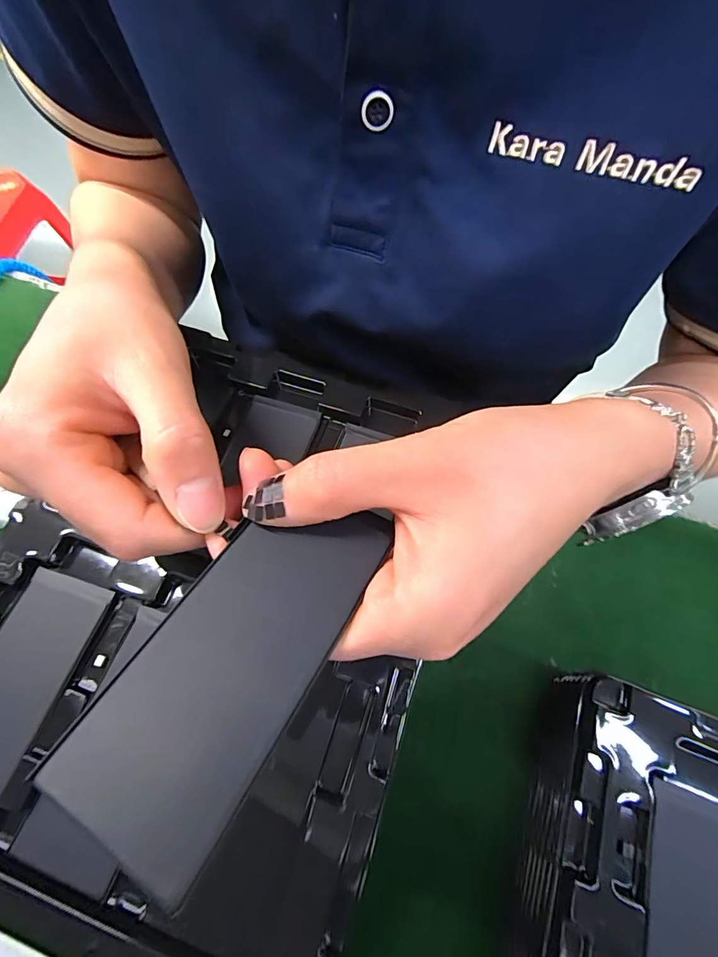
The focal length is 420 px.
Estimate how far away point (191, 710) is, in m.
0.11
